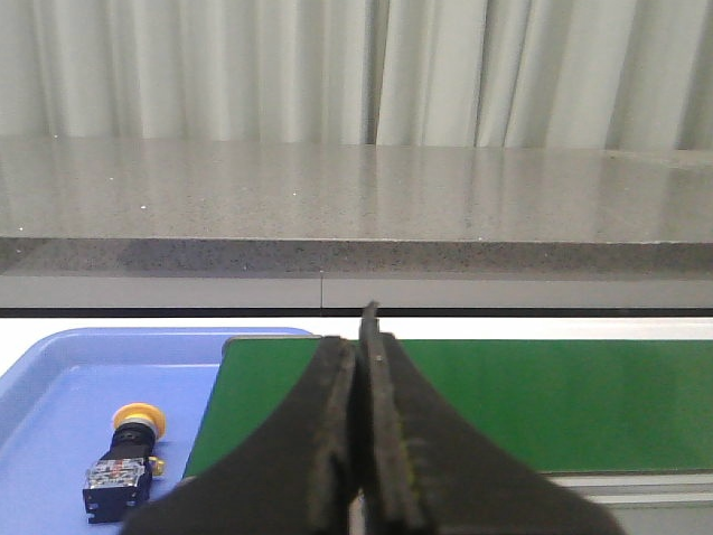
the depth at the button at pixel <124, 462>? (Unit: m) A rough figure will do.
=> approx. 0.38 metres
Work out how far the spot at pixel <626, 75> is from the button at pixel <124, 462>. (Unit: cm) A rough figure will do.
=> approx. 120 centimetres
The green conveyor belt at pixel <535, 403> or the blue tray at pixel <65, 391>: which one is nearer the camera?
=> the green conveyor belt
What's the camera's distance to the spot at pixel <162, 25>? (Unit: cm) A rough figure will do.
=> approx. 108 centimetres
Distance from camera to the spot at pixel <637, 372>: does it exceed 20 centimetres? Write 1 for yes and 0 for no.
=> 1
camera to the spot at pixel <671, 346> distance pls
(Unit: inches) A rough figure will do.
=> approx. 18 inches
